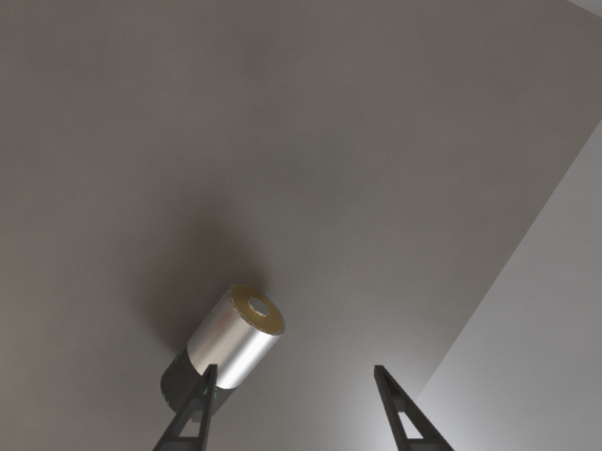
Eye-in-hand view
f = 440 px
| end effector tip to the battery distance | 4.8 cm |
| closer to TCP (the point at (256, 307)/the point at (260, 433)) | The point at (256, 307) |
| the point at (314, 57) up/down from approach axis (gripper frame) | Up 10.7 cm |
